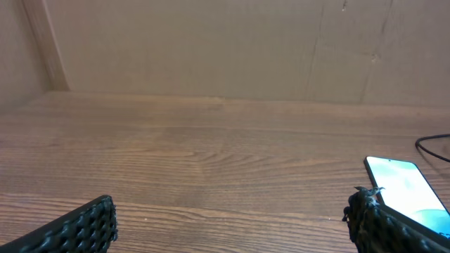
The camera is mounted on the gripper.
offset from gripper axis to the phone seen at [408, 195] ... right: 254 millimetres and down: 151 millimetres
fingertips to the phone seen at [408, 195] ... 340 millimetres
